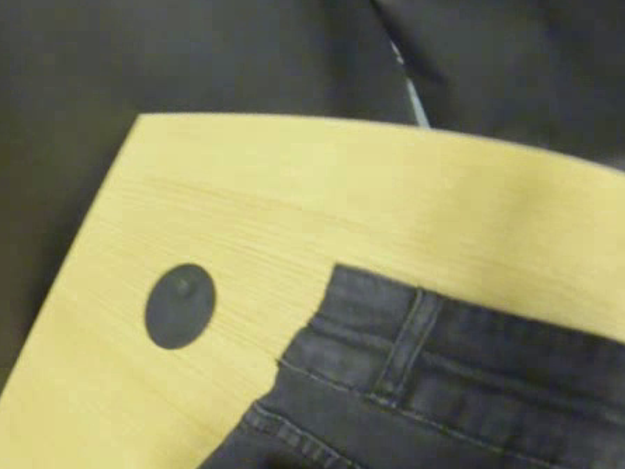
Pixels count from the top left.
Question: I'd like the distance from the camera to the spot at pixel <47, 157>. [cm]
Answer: 32.1 cm

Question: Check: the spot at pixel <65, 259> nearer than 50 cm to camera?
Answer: yes

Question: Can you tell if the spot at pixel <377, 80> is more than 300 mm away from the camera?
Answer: yes

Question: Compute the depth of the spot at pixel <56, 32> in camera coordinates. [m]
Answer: 0.300 m

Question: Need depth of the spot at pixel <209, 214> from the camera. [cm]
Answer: 30.5 cm

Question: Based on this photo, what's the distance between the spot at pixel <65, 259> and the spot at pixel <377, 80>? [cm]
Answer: 51.7 cm

